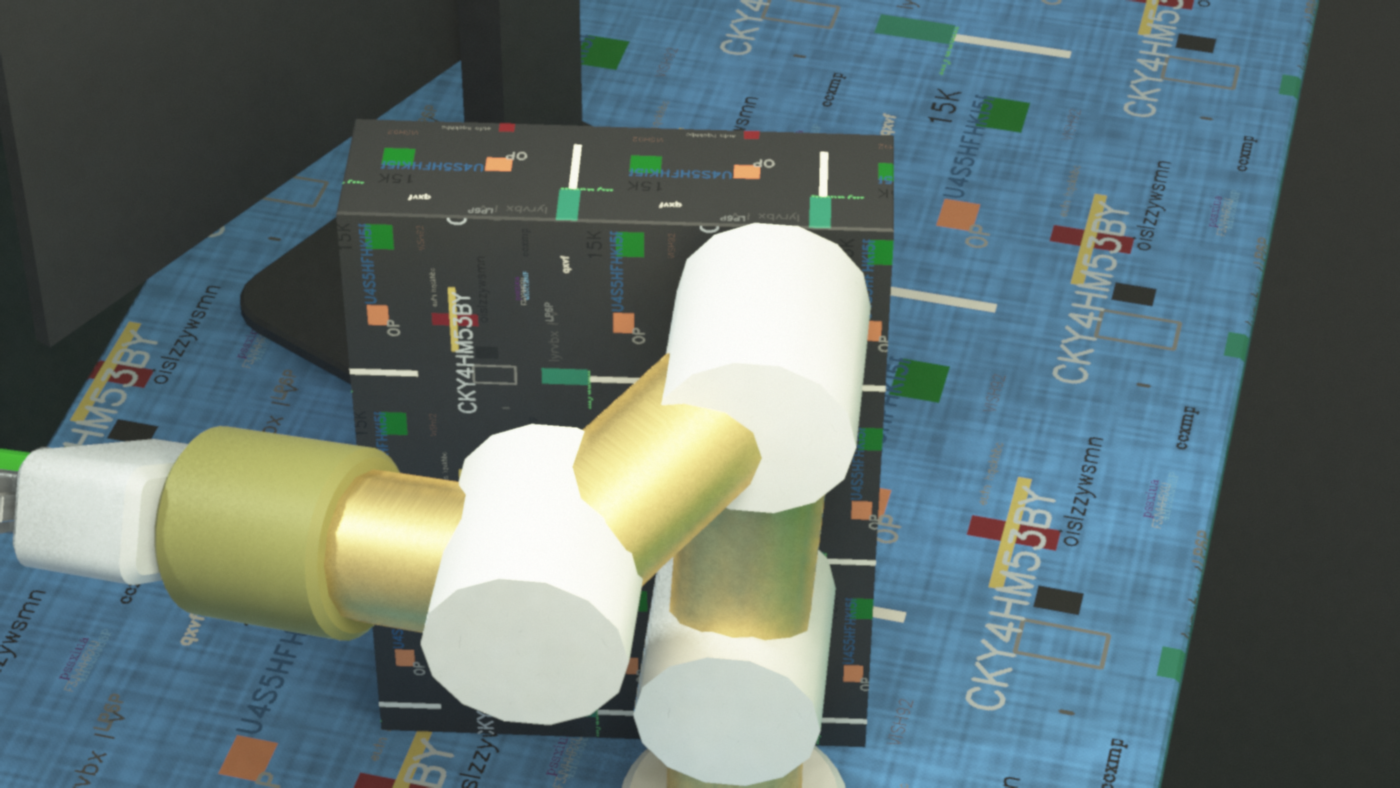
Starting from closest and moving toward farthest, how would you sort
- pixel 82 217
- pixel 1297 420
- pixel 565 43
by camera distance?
pixel 82 217, pixel 565 43, pixel 1297 420

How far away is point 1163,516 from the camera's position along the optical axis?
1479mm

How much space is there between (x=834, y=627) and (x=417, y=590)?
0.261 meters

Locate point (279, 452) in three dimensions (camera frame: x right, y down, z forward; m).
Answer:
(-0.147, 0.020, 1.147)

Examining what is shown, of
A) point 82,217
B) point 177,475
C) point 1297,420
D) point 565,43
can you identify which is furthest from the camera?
point 1297,420

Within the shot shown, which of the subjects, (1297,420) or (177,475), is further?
(1297,420)

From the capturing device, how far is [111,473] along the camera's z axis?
1146 millimetres

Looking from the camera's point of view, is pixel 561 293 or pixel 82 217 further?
pixel 82 217

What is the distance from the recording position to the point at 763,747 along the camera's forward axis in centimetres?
123.0

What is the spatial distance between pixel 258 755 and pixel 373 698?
0.056 meters

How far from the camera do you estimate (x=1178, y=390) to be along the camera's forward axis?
1.543 metres

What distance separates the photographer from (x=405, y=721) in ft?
4.510

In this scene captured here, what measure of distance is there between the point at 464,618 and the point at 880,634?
0.372 m

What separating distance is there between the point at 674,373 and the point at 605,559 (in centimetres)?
7.3

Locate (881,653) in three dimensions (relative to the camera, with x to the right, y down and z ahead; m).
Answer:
(0.078, 0.112, 1.414)

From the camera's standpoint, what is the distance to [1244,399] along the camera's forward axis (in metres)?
2.889

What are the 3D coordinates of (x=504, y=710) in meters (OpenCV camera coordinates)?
(-0.066, 0.107, 1.114)

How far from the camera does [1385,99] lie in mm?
3221

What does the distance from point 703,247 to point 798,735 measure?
19.0 cm

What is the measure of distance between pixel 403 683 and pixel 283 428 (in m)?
0.204

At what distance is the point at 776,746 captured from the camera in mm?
1228

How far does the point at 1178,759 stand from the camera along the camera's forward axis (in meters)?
2.571

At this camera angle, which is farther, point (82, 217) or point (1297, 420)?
point (1297, 420)
